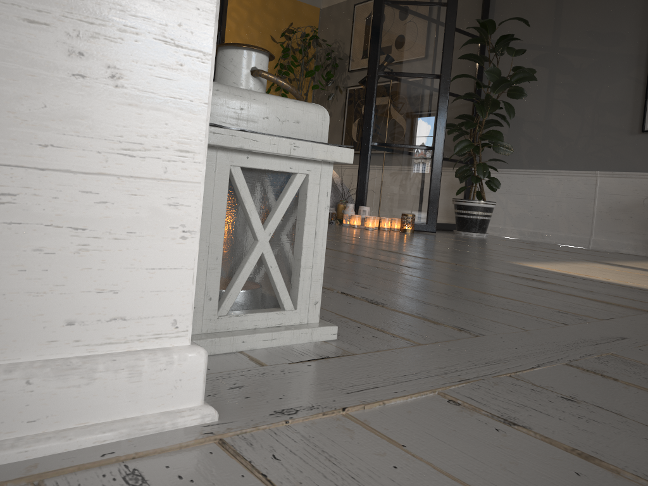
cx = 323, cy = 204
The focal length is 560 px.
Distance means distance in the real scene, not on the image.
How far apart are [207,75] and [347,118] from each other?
6217 millimetres

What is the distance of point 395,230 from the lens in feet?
13.8

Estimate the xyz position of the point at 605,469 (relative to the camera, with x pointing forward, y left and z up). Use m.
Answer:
(0.55, -0.28, -0.26)

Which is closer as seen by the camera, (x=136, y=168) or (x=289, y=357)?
(x=136, y=168)

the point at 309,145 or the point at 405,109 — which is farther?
the point at 405,109

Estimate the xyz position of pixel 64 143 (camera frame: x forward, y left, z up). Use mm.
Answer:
(488, 227, 54)

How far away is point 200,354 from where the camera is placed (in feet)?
1.86

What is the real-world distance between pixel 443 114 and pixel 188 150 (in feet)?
12.9

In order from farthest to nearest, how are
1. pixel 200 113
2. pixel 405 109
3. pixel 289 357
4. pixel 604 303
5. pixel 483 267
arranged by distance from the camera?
pixel 405 109, pixel 483 267, pixel 604 303, pixel 289 357, pixel 200 113

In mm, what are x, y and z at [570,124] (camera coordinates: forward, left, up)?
(4513, -1987, 648)

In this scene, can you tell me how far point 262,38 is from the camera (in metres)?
6.80

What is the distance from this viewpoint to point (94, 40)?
50 centimetres

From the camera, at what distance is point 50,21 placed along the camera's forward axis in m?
0.47

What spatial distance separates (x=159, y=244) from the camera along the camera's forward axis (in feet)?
1.80

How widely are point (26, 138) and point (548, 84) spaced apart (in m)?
4.81

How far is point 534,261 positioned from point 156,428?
8.32 feet

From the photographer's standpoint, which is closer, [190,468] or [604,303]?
[190,468]

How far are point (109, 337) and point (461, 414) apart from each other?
0.41 m

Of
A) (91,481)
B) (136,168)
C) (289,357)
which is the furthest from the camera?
(289,357)

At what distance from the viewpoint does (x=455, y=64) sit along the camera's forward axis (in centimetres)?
498

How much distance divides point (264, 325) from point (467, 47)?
471 cm

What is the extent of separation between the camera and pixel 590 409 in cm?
71

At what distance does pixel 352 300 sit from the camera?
1.31 m
